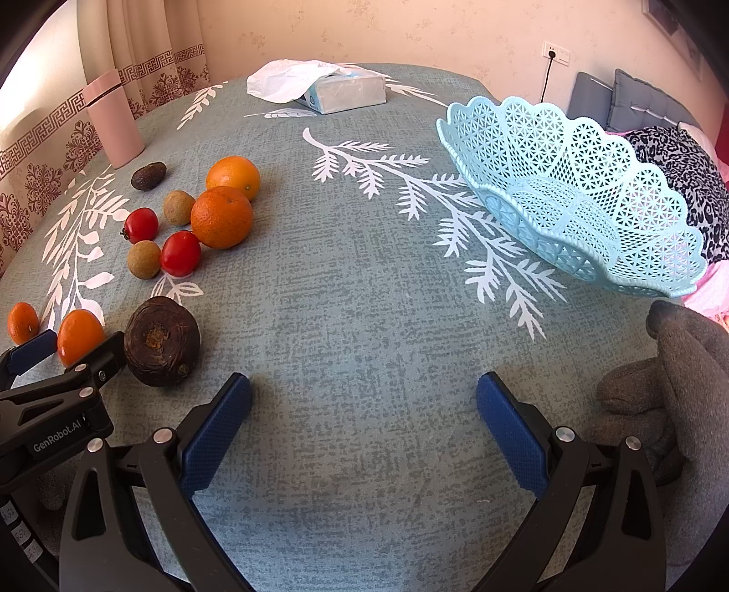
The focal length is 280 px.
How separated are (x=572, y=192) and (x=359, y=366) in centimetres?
22.7

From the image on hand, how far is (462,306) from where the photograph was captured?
0.434 feet

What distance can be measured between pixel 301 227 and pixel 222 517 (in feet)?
0.524

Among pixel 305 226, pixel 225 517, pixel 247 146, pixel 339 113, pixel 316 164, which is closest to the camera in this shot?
pixel 225 517

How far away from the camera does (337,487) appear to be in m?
0.086

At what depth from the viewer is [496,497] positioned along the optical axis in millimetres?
79

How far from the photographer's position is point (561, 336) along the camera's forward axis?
0.392 feet

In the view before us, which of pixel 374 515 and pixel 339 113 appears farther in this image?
pixel 339 113

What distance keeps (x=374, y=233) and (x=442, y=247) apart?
1.58 inches

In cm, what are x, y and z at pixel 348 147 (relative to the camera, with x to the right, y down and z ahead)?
(-1.1, -13.3, 22.2)

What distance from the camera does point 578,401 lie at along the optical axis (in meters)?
0.098

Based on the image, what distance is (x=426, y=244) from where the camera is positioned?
156mm

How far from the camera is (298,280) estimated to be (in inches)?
5.60

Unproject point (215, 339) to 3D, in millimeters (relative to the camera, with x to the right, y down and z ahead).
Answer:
(-72, 20, 124)

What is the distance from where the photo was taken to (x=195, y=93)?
36.8cm

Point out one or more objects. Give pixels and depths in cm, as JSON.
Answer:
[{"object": "pale blue lattice basket", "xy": [570, 191], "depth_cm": 17.9}, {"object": "tissue box", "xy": [344, 90], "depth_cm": 26.0}]

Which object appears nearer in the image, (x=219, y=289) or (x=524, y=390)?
(x=524, y=390)
